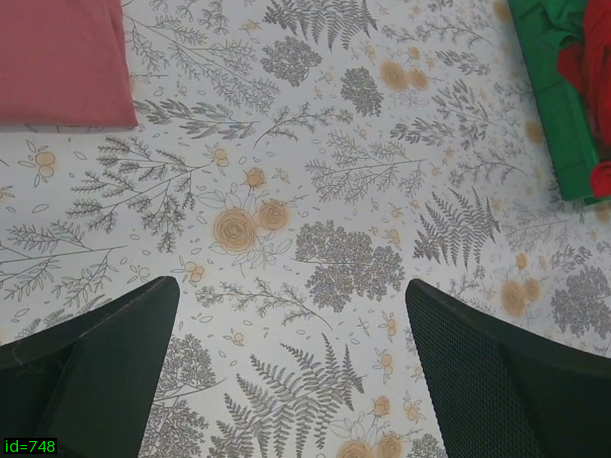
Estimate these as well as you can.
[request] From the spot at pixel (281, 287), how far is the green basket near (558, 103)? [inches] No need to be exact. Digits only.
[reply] 20
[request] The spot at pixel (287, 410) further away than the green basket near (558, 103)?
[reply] No.
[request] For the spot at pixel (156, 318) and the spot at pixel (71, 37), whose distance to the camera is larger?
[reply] spot at pixel (71, 37)
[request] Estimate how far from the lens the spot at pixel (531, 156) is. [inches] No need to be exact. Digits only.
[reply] 23
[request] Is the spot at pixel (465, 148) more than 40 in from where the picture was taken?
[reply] No.
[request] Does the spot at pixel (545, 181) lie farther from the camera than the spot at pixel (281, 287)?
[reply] Yes.
